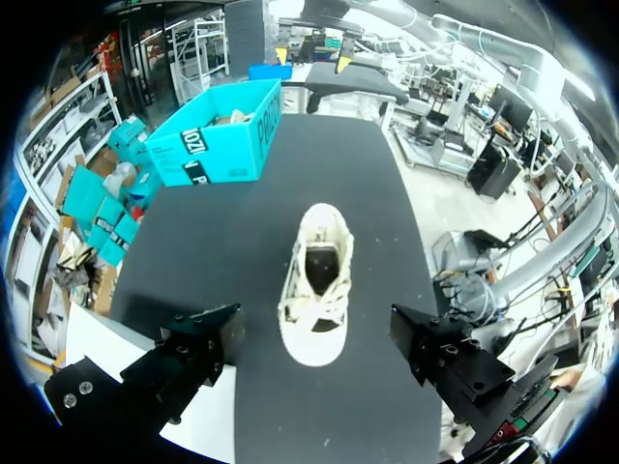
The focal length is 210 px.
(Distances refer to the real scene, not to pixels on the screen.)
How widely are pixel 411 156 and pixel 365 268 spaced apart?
182.8 cm

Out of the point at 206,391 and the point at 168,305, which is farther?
the point at 168,305

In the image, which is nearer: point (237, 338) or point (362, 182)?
point (237, 338)

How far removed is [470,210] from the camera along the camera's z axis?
1.535 meters

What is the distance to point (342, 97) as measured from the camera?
112.3cm

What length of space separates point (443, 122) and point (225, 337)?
2670mm

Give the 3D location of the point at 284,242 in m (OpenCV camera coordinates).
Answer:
(-0.058, 0.007, 0.377)

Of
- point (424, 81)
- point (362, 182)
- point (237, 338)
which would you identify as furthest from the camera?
point (424, 81)

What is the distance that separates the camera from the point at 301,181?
468 mm

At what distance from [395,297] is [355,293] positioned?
0.239 feet

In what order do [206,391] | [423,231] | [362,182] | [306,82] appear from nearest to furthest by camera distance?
1. [206,391]
2. [362,182]
3. [306,82]
4. [423,231]

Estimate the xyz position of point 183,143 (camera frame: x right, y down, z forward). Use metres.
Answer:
(-0.291, -0.208, 0.342)

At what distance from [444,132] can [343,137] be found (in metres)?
1.620

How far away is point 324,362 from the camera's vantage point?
0.775 ft

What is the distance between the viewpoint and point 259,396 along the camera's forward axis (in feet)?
0.752

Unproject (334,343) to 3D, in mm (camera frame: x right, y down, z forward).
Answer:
(23, 139, 244)

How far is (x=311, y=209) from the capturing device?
14.23 inches

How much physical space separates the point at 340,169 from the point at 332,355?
0.424 m

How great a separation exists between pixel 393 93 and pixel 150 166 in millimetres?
2053

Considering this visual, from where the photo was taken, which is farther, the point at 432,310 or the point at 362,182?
the point at 362,182

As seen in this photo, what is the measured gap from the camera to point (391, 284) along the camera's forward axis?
0.342 meters

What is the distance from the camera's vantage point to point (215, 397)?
215 mm

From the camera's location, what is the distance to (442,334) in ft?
0.202
